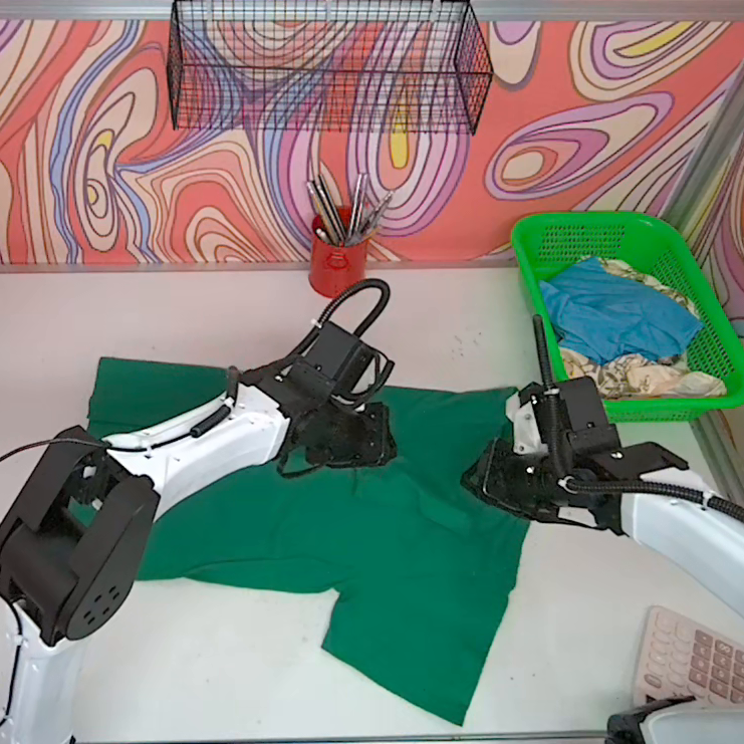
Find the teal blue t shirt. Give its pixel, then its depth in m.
(597, 312), 1.110 m
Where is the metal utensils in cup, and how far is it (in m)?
(341, 225), 1.176 m
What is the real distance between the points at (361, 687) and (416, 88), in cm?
79.1
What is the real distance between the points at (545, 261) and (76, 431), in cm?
93.8
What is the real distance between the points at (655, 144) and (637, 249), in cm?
16.4
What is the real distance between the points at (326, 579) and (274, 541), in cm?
8.1
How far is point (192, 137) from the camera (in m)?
1.10
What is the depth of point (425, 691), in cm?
81.4
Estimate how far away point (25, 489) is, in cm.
53.5
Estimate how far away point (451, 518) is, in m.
0.93
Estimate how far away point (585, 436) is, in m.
0.70
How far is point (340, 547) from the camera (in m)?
0.91
